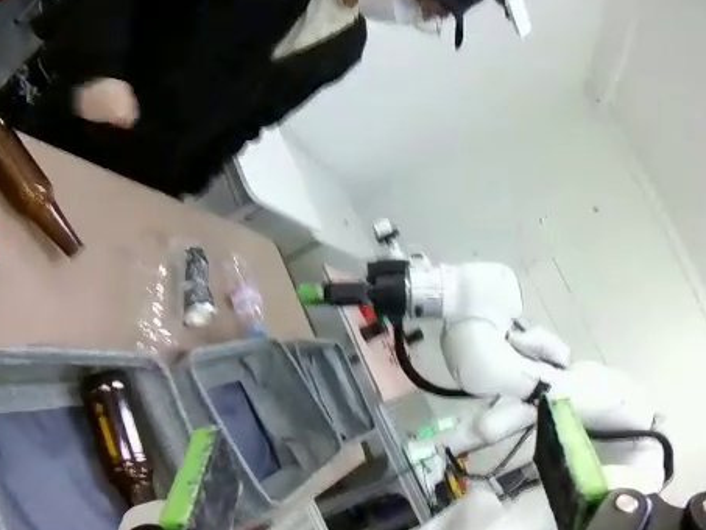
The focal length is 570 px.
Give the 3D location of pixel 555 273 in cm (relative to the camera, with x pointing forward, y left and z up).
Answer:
(331.4, -124.1, -4.9)

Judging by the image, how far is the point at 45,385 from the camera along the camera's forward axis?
1.656 ft

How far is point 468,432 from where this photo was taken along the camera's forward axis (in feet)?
6.84

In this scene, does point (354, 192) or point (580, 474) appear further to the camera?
point (354, 192)

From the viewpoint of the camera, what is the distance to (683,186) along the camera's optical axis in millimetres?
2737

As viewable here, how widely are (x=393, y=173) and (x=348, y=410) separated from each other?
103.93 inches

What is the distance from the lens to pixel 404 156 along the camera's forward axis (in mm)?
3499

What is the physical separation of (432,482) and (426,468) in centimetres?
6.8

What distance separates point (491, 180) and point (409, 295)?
2.82 meters

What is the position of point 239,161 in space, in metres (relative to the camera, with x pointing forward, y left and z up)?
(1.498, 0.309, 0.282)

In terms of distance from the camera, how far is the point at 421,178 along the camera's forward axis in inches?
142.47

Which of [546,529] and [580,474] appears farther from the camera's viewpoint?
[546,529]

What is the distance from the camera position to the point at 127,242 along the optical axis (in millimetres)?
788

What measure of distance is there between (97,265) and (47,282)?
4.28 inches

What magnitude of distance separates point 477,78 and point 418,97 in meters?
0.34

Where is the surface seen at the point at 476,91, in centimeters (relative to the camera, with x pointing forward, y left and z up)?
(298.2, -67.9, 96.4)

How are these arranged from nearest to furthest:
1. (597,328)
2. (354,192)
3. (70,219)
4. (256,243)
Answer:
(70,219), (256,243), (597,328), (354,192)

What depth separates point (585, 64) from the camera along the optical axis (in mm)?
2946

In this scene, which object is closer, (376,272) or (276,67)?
(376,272)

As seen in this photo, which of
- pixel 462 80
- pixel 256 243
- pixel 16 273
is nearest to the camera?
pixel 16 273

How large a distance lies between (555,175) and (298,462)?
115.84 inches

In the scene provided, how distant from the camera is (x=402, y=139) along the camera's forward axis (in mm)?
3301

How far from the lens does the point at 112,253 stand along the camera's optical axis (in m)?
0.74
